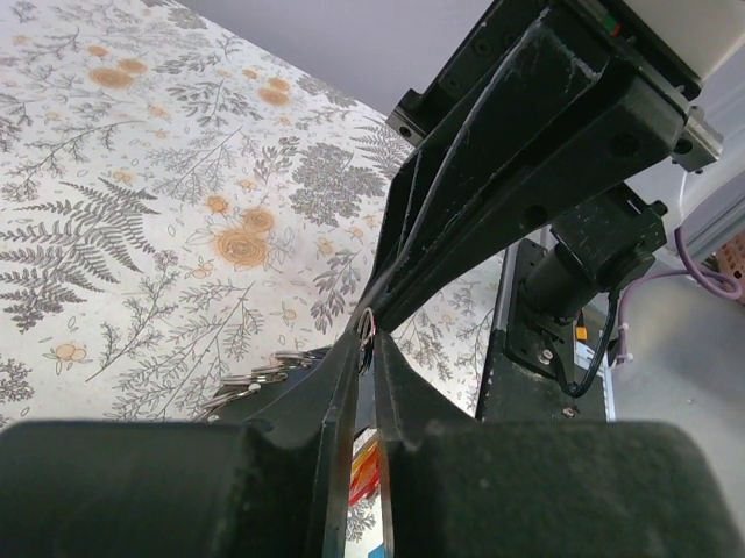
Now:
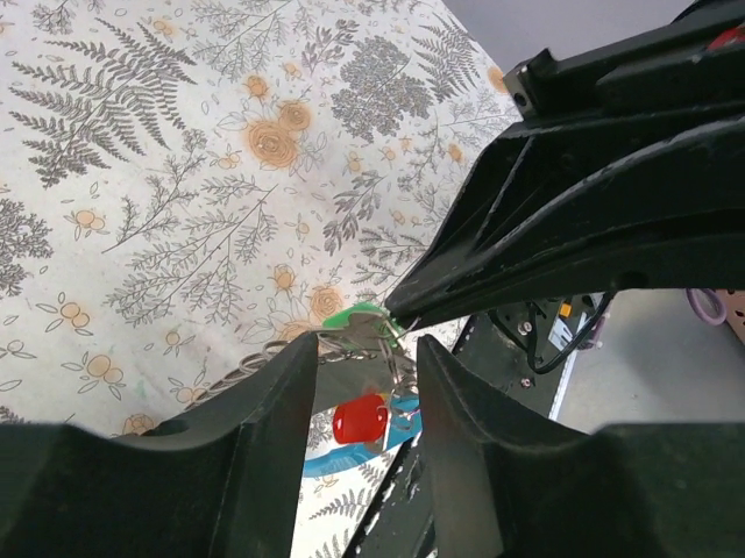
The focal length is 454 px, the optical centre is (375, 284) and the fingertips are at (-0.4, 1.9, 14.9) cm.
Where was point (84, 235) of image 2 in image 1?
[66, 368]
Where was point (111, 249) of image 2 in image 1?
[95, 376]
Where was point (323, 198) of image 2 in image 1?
[302, 283]
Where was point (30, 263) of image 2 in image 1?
[10, 407]
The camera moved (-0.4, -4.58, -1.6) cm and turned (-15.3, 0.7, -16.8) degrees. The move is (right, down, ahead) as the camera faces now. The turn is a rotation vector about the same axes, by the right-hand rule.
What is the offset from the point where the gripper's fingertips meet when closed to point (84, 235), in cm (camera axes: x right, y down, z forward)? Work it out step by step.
Same point in image 1: (66, 368)
Lens distortion: small
With the camera's turn undone = (66, 368) rotated by (15.3, -0.7, 16.8) degrees = (60, 152)
Shift in y = 152 − 235 = -83 px
Pixels from centre = 152 − 284 = -132 px
Depth = (focal length × move down − pixels from centre × move ahead) ÷ shift = (454 × (-4.58) − (-132) × (-1.6)) ÷ (-83) = (-2079.32 − 211.2) ÷ (-83) = -2290.52 ÷ (-83) = 27.6 cm
Right of the camera ≈ -17.9 cm
Down from the camera ≈ -3.1 cm
Offset = (right, down, depth) − fingertips = (-17.9, -3.1, 27.6) − (-0.4, 1.9, 14.9) = (-17.5, -5.0, 12.7) cm
Between the fingers? no
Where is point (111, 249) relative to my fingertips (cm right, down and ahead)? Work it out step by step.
Same point in image 1: (95, 376)
Lens distortion: small
With the camera's turn undone = (95, 376) rotated by (15.3, -0.7, 16.8) degrees = (89, 169)
Shift in y = 169 − 249 = -80 px
Pixels from centre = 169 − 284 = -115 px
Depth = (focal length × move down − pixels from centre × move ahead) ÷ shift = (454 × (-4.58) − (-115) × (-1.6)) ÷ (-80) = (-2079.32 − 184) ÷ (-80) = -2263.32 ÷ (-80) = 28.3 cm
Right of the camera ≈ -16.7 cm
Down from the camera ≈ -2.2 cm
Offset = (right, down, depth) − fingertips = (-16.7, -2.2, 28.3) − (-0.4, 1.9, 14.9) = (-16.3, -4.1, 13.4) cm
Between the fingers? no
